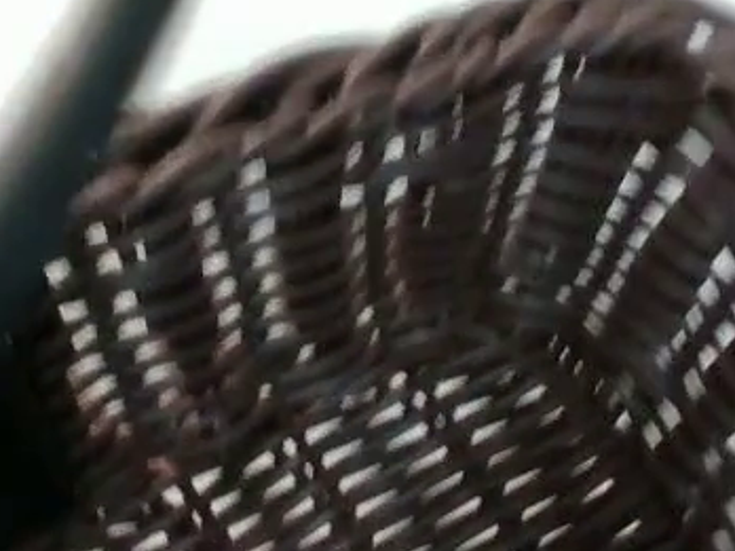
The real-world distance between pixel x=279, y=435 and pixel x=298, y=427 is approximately 5mm.
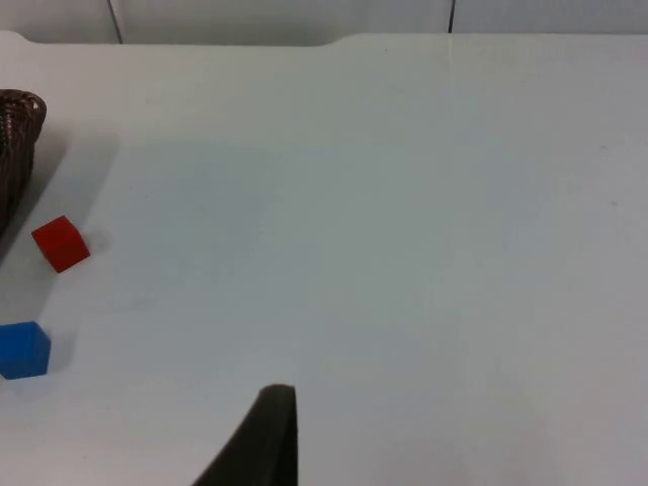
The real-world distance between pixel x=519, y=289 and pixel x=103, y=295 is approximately 327mm.
